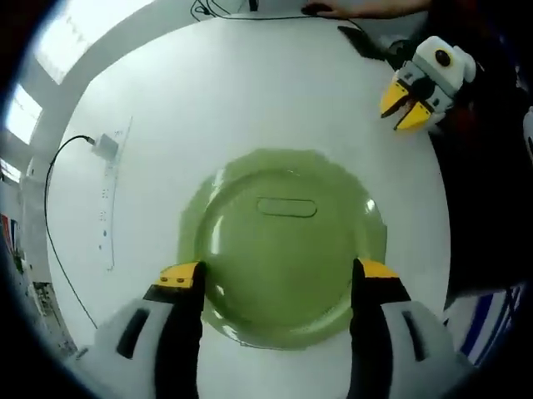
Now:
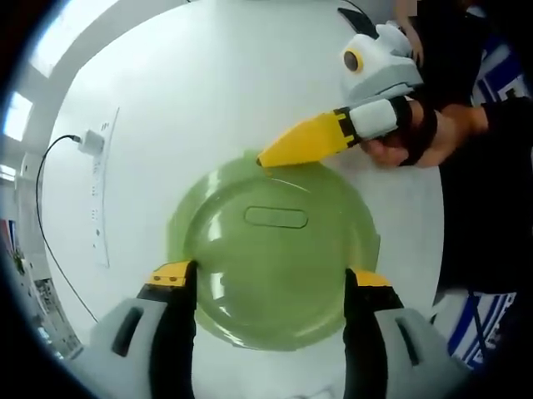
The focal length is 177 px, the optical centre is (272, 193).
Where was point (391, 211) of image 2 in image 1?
[395, 201]
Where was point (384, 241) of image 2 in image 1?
[390, 231]
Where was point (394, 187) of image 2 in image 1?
[395, 178]
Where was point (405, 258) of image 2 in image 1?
[415, 248]
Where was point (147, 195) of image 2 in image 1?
[157, 196]
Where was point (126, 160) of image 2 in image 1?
[136, 164]
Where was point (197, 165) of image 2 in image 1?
[207, 165]
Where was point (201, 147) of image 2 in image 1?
[210, 149]
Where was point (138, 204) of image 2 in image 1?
[148, 205]
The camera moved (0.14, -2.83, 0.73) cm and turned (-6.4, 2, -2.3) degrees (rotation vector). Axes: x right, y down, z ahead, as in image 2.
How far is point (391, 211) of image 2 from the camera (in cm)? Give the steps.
Match in image 1: (395, 201)
Lens distortion: too large to triangulate
Depth ≈ 19.1 cm
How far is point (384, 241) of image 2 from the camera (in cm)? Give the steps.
Match in image 1: (390, 231)
Lens distortion: too large to triangulate
Depth ≈ 18.7 cm
